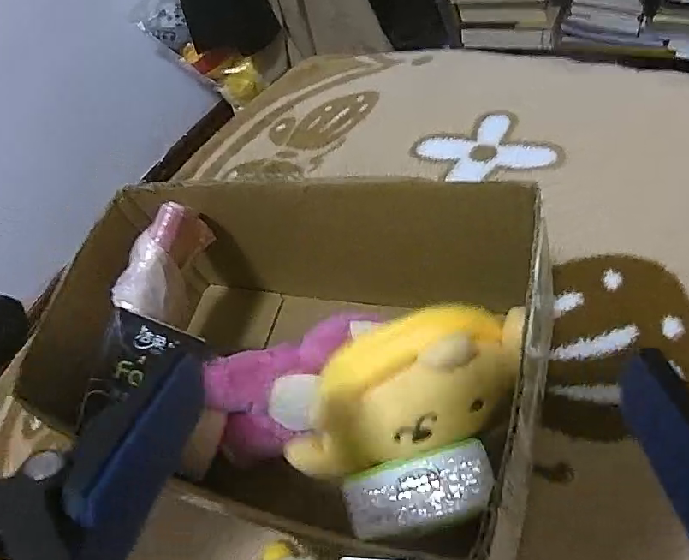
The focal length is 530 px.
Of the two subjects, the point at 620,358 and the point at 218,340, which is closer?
the point at 620,358

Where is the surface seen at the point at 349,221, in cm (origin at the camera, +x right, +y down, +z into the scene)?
(0.2, -2.8, 25.1)

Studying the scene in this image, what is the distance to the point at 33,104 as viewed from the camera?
0.969 metres

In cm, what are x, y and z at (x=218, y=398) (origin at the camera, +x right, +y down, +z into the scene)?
(-6.0, 5.7, 24.3)

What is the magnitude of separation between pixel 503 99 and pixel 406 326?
286mm

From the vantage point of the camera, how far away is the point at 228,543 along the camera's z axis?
271 millimetres

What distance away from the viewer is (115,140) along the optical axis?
115.6 cm

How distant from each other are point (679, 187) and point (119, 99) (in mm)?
1180

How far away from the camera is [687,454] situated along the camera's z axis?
0.246ft

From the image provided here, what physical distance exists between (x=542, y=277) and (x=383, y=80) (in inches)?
14.82

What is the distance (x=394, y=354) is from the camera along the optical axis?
0.666ft

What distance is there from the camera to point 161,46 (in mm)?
1143

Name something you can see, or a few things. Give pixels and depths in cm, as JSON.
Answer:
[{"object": "yellow plush", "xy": [412, 389], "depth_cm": 20.0}, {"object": "green-and-white pack", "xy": [421, 491], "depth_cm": 17.7}, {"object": "pink plush", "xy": [258, 389], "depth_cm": 24.5}]

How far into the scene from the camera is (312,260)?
11.61 inches

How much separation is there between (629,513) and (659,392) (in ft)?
0.537

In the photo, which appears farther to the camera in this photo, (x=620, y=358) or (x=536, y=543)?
(x=620, y=358)

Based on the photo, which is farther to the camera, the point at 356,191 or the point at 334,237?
the point at 334,237

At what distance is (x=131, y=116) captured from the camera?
45.92 inches
